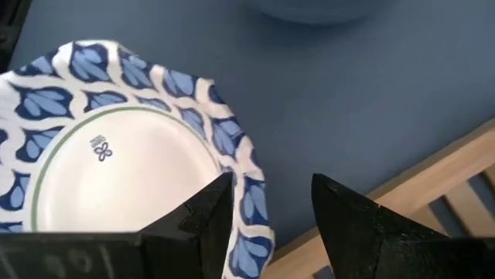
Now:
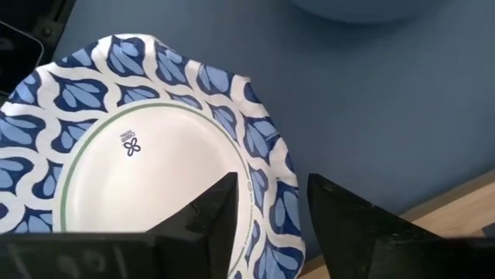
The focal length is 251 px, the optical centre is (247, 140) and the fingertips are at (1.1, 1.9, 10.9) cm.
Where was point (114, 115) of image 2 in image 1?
[81, 121]
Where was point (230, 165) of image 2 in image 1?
[201, 164]
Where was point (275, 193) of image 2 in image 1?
[243, 187]
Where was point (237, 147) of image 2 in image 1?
[207, 147]
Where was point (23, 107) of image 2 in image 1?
out of view
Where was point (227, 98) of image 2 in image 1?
[193, 101]
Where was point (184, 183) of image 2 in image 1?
[159, 183]
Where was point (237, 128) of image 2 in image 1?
[205, 128]
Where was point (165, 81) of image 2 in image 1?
[131, 86]
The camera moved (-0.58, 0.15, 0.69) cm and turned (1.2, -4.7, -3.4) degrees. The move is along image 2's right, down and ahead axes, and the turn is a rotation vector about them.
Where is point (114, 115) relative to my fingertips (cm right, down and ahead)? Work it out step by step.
Match in image 1: (81, 121)
Lens distortion: small
Without the rotation = (81, 121) rotated by (-1.2, 4.7, 3.4) degrees = (111, 118)
Parallax in x = 111 - 114 = -3 px, too small to triangulate
Depth ≈ 14.6 cm
Right of the camera = (x - centre x) * depth / focal length = (114 - 247) * 14.6 / 251 = -7.7 cm
Down from the camera = (y - centre y) * depth / focal length = (115 - 140) * 14.6 / 251 = -1.5 cm
From the fingertips = (right, down, depth) - fingertips = (-7.7, -1.5, 14.6) - (1.1, 1.9, 10.9) = (-8.8, -3.4, 3.7) cm
Between the fingers? no
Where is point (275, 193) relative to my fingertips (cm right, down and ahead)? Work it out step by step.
Match in image 1: (243, 187)
Lens distortion: small
Without the rotation = (243, 187) rotated by (-1.2, 4.7, 3.4) degrees = (261, 193)
Parallax in x = 261 - 275 = -14 px
Pixels from centre = 261 - 247 = 14 px
Depth = (focal length * move right - pixels from centre * move ahead) / parallax = (251 * (-0.58) - 14 * 0.69) / (-14) = (-145.58 - 9.66) / (-14) = -155.24 / (-14) = 11.1 cm
Right of the camera = (x - centre x) * depth / focal length = (275 - 247) * 11.1 / 251 = 1.2 cm
Down from the camera = (y - centre y) * depth / focal length = (193 - 140) * 11.1 / 251 = 2.3 cm
From the fingertips = (right, down, depth) - fingertips = (1.2, 2.3, 11.1) - (1.1, 1.9, 10.9) = (0.1, 0.4, 0.2) cm
Between the fingers? yes
